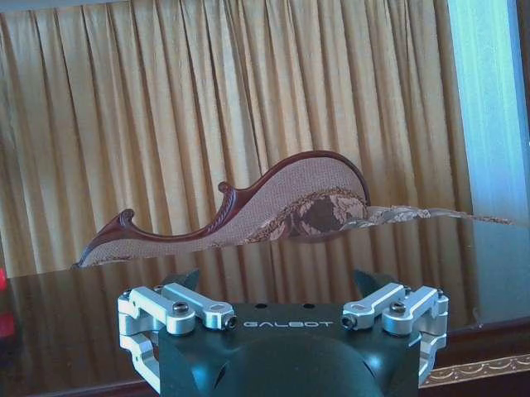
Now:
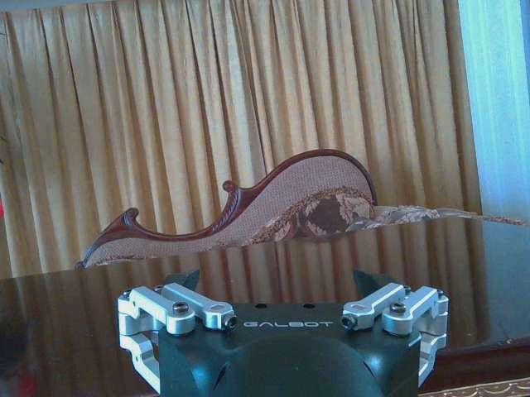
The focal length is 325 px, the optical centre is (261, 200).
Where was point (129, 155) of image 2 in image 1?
[124, 157]
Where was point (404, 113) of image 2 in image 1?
[397, 115]
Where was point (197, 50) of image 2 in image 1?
[192, 52]
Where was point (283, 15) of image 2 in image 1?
[277, 17]
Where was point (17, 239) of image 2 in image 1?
[12, 241]
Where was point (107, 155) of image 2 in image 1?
[102, 156]
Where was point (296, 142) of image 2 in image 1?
[290, 144]
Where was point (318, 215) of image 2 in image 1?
[312, 215]
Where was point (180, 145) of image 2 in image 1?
[175, 146]
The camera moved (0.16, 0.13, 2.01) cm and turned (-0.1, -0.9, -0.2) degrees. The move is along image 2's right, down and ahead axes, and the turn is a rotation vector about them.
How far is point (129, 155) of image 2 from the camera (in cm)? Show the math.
In image 1: (124, 157)
Lens distortion: small
With the camera's turn undone = (124, 157) rotated by (0.1, 0.9, 0.2) degrees = (130, 156)
Shift in x = 130 − 129 = 1 px, too small to triangulate
Depth by eye ≈ 226.1 cm
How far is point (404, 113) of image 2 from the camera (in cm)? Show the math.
In image 1: (397, 115)
Lens distortion: small
With the camera's turn undone = (397, 115) rotated by (0.1, 0.9, 0.2) degrees = (403, 114)
Shift in x = 403 − 404 = -1 px, too small to triangulate
Depth by eye ≈ 231.6 cm
